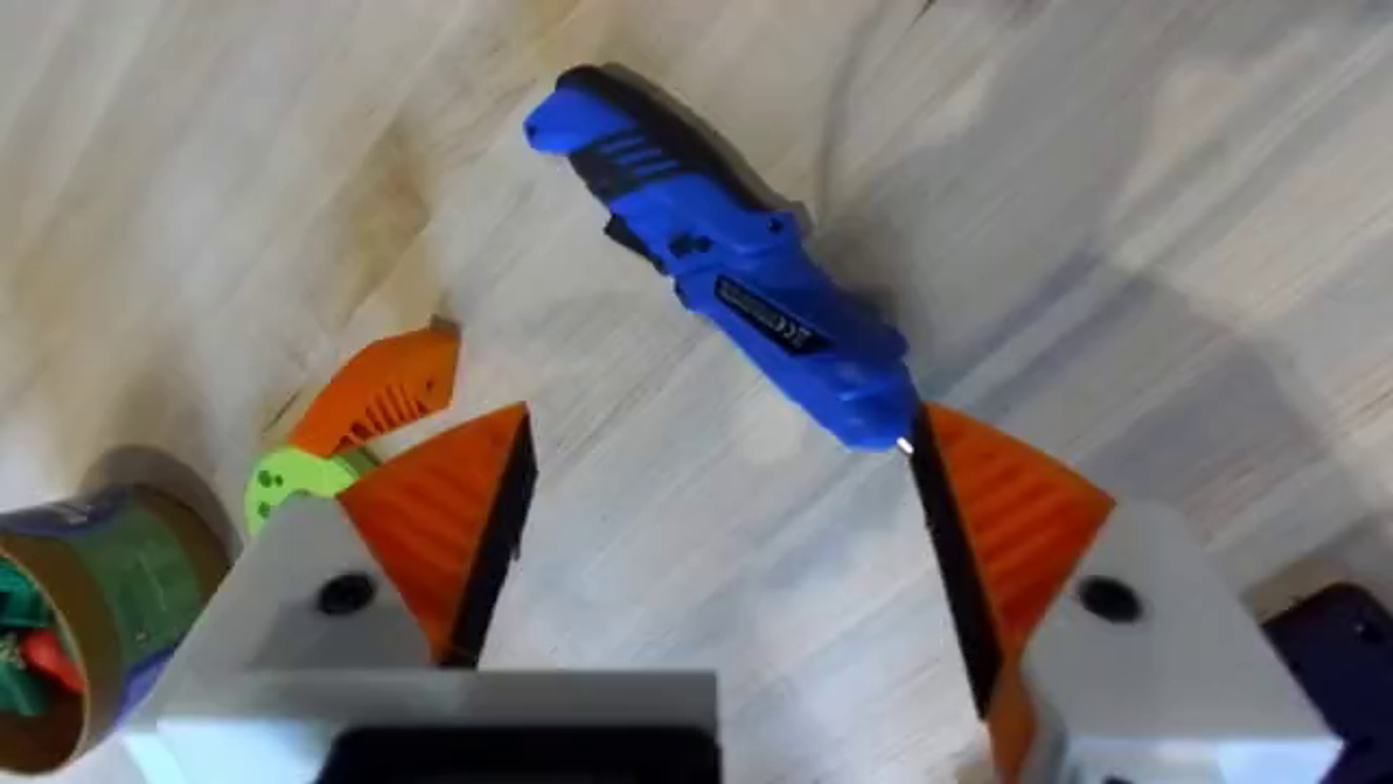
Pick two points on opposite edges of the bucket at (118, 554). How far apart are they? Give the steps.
Real span ≈ 13.5 cm
Opposite edges: (114, 486), (114, 728)
Span in pixels = 728 - 486 = 242 px
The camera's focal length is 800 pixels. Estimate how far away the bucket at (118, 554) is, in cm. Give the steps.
Distance = focal length × real span / span in pixels = 800 × 13.5 / 242 = 44.6 cm
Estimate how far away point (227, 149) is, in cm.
41.8
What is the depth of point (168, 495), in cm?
48.2
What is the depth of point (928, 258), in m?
0.331
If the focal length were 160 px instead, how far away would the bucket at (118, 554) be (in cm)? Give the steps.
Distance = focal length × real span / span in pixels = 160 × 13.5 / 242 = 8.9 cm
